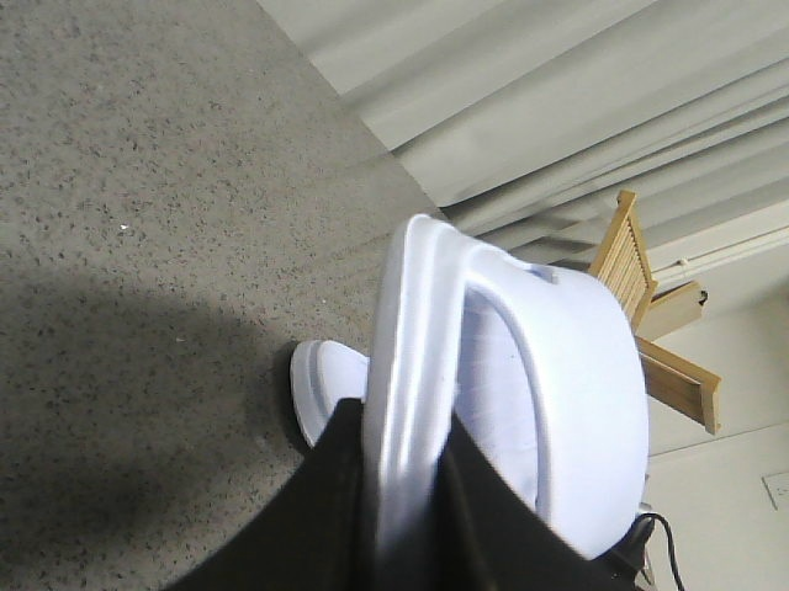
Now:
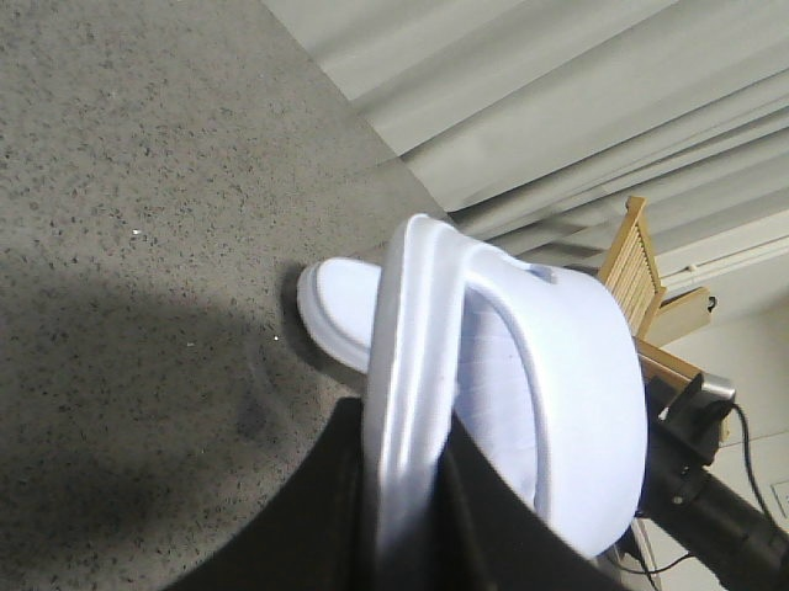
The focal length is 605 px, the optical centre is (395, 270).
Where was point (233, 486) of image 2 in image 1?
[224, 482]
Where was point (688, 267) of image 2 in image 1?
[679, 261]
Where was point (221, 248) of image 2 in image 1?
[210, 242]
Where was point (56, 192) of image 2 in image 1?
[41, 187]
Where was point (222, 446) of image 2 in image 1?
[213, 441]
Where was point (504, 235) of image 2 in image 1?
[496, 230]
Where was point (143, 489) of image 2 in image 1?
[133, 485]
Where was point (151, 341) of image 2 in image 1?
[139, 337]
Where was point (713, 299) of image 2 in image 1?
[704, 293]
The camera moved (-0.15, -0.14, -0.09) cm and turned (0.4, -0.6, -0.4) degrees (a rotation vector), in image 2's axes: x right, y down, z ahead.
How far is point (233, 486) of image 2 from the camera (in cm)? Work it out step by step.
Same point in image 1: (224, 482)
Lens distortion: small
Corrected for the turn = (224, 482) rotated by (-0.4, 0.6, 0.4) degrees = (229, 485)
Disparity in x = 229 − 233 = -4 px, too small to triangulate
Depth by eye ≈ 30.2 cm
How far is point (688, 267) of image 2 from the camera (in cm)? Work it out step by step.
Same point in image 1: (679, 261)
Lens distortion: small
Corrected for the turn = (679, 261) rotated by (-0.4, 0.6, 0.4) degrees = (687, 267)
Disparity in x = 687 − 688 = -1 px, too small to triangulate
Depth by eye ≈ 133.8 cm
